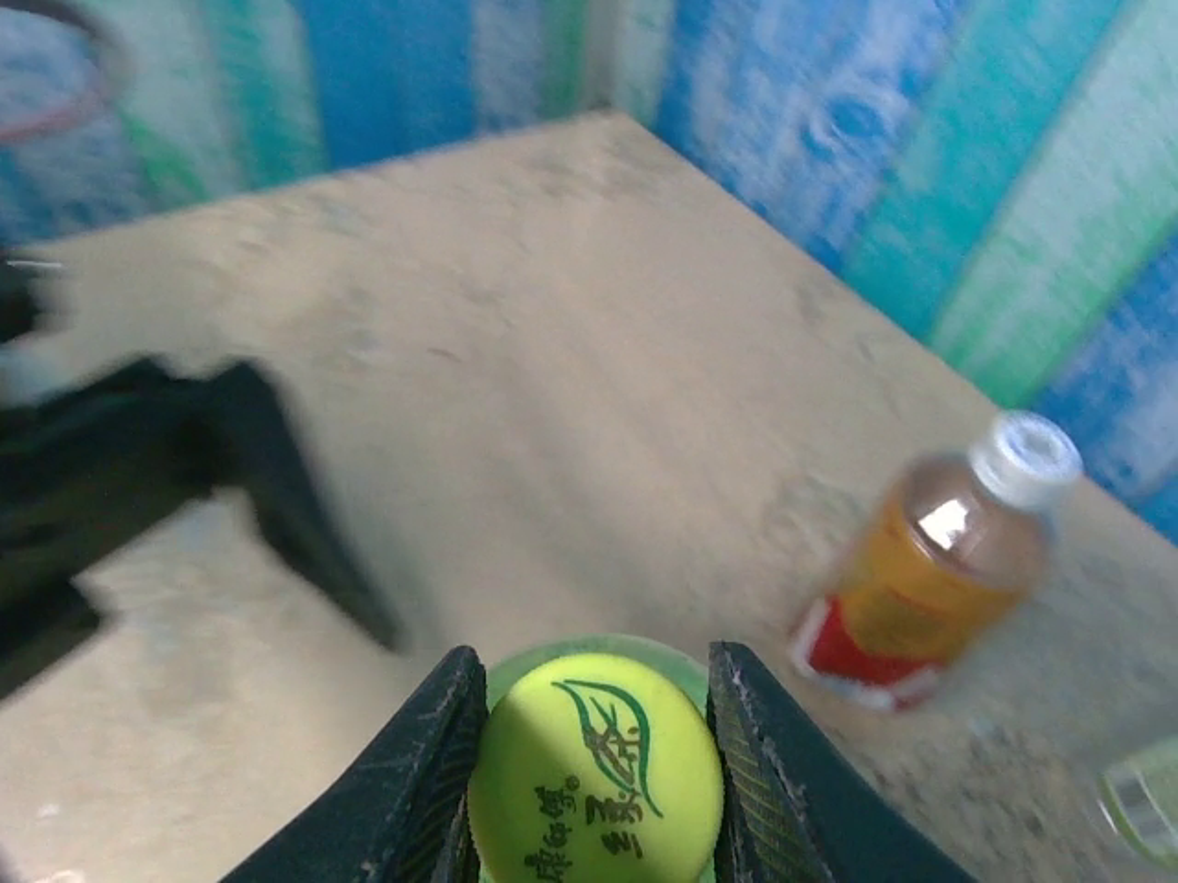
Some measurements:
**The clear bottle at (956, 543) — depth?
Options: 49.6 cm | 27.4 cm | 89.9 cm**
27.4 cm

